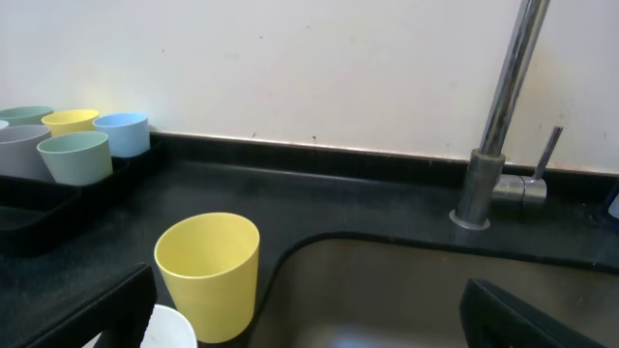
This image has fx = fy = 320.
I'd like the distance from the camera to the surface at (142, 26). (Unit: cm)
about 48.7 centimeters
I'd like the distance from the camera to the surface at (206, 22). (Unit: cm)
about 46.9 centimeters
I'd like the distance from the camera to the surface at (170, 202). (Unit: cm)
about 45.7 centimeters
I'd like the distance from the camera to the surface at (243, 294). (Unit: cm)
about 24.3 centimeters
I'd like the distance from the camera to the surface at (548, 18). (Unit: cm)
about 39.6 centimeters
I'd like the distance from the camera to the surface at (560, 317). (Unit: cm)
about 32.3 centimeters
